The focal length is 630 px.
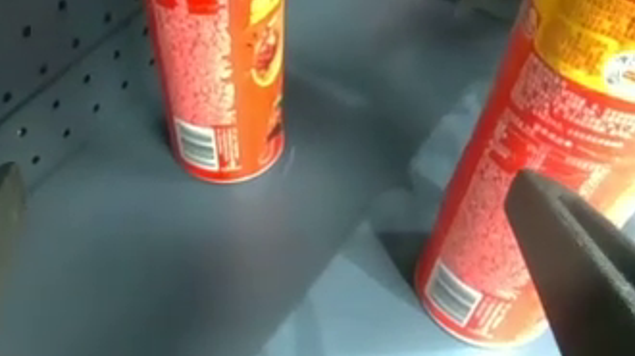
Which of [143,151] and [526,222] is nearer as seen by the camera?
[526,222]

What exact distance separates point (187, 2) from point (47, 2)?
8.9 cm

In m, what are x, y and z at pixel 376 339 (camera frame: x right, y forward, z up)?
(0.027, 0.301, -0.077)

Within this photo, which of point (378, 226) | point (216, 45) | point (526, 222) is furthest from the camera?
point (378, 226)

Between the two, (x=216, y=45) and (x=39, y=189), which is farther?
(x=39, y=189)

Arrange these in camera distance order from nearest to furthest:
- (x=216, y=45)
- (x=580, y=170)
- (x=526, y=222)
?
(x=526, y=222) < (x=580, y=170) < (x=216, y=45)

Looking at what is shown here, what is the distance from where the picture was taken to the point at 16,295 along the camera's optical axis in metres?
0.306

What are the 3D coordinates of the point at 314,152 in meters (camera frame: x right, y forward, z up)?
(-0.003, 0.369, 0.014)

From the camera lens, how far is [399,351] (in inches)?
11.78

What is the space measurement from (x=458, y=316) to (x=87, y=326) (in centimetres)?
17.7

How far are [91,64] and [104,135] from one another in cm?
4.6

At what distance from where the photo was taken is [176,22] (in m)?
0.280

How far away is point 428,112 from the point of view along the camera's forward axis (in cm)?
39.4

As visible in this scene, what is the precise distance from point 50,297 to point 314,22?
25.2 cm

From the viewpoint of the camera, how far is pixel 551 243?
11.8 centimetres

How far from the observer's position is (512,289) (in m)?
0.274

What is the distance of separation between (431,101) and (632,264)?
30.3 centimetres

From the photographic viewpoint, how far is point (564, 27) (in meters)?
0.188

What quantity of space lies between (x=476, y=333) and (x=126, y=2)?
0.841 ft

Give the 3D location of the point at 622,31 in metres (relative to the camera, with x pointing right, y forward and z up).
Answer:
(0.077, 0.180, 0.037)

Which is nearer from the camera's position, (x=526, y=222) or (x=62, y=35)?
(x=526, y=222)

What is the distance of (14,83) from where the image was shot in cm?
30.9

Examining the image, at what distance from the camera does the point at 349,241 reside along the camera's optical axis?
0.334m
